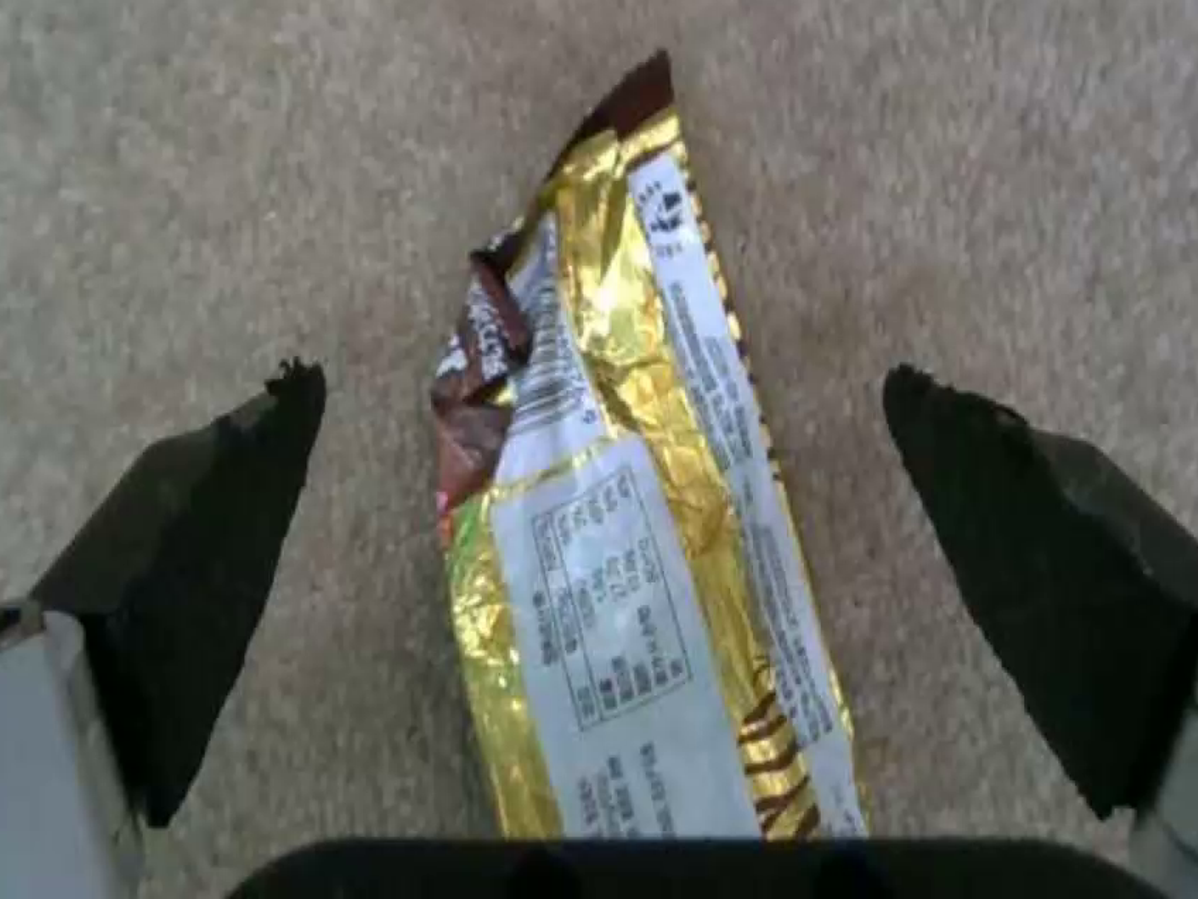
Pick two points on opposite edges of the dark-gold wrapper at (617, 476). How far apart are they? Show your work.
Real size ~ 7.1 cm
Edge pixels: (440, 518), (769, 440)
Size in pixels = sqrt((769 - 440)**2 + (518 - 440)**2) = 338 px
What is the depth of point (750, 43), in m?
0.157
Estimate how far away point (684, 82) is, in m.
0.157
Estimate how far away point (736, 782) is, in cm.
12.9
